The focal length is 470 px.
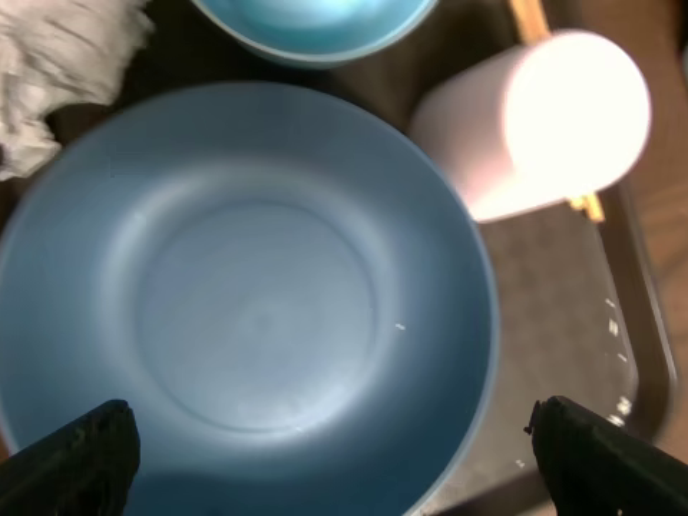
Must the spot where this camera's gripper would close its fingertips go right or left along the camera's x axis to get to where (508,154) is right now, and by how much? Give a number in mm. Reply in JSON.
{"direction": "right", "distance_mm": 61}

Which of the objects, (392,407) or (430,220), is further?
(392,407)

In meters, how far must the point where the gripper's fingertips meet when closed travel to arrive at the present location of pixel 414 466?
0.131

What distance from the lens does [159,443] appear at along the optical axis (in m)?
0.214

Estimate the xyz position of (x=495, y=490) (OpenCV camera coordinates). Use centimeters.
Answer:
(8.3, 12.9, 25.7)

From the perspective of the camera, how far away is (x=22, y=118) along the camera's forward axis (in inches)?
7.52

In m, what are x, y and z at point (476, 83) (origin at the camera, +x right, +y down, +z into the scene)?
(0.052, -0.068, 0.183)

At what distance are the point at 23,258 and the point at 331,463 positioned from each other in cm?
16.2

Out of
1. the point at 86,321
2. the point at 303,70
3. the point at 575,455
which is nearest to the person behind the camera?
the point at 575,455

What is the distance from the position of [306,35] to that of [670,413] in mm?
273

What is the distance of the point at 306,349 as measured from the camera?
0.233 m

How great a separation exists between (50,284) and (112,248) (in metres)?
0.031

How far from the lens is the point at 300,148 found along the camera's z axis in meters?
0.209

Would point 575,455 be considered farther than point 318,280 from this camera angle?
No

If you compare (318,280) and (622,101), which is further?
(318,280)

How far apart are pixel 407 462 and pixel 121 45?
0.734 feet

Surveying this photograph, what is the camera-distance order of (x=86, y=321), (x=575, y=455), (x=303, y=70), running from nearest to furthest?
(x=575, y=455) < (x=86, y=321) < (x=303, y=70)

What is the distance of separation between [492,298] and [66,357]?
18.1cm

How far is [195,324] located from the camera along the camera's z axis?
0.223 m

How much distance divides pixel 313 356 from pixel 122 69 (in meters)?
0.161

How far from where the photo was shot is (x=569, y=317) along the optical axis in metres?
0.258

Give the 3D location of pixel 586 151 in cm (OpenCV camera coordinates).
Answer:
(8.5, -3.7, 16.4)

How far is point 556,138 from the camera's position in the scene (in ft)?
0.532

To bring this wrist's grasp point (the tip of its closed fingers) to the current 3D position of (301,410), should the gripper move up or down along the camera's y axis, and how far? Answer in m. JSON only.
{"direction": "down", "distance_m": 0.043}

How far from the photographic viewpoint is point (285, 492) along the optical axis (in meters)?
0.218

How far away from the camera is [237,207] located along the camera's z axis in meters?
0.223

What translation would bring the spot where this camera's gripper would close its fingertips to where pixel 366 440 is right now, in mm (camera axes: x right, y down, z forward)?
(14, 56, 133)
